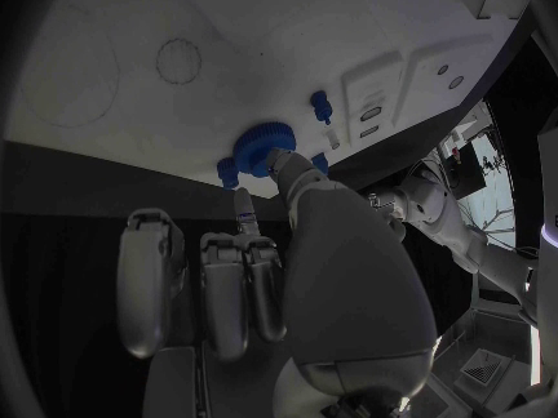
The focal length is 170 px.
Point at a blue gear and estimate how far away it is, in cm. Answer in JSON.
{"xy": [252, 149], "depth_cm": 14.4}
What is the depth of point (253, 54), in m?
0.080
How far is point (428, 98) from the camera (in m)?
0.158
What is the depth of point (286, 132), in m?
0.149
